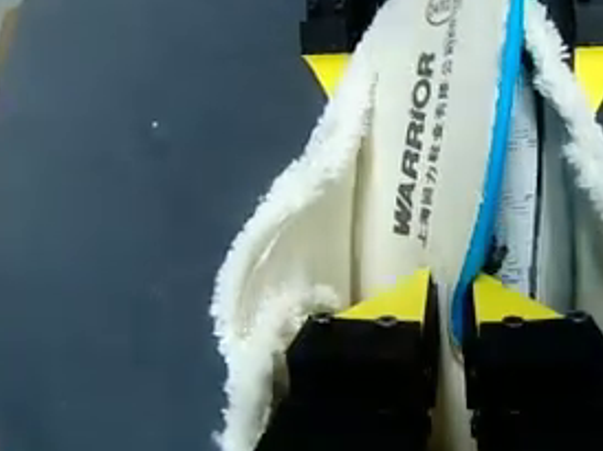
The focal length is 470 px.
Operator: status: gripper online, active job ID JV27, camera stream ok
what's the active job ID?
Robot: It's JV27.
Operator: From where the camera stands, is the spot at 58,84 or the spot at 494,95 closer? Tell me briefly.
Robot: The spot at 494,95 is closer to the camera.
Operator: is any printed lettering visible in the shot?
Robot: Yes, there is dark printed text on the off-white item.
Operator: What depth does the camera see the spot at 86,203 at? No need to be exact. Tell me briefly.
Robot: Around 0.26 metres.
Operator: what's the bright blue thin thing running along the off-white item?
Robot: It's a blue strip that looks like a zipper edge or piping.
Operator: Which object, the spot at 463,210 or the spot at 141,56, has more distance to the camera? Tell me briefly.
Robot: I'd go with the spot at 141,56.
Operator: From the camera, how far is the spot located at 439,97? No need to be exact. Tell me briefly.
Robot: Roughly 0.11 metres.
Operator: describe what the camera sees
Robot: Black and yellow gripper fingers are around an off-white item with fluffy white edges, a blue strip and WARRIOR printed on it, over a dark surface.
